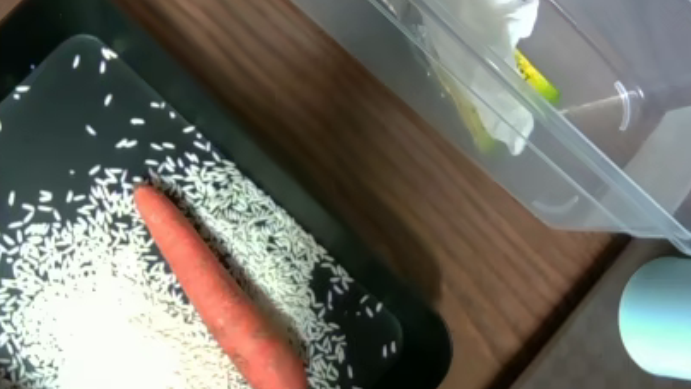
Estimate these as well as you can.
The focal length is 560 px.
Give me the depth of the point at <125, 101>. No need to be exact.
About 29cm
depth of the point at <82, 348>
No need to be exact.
About 27cm
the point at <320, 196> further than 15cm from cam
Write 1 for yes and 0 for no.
1
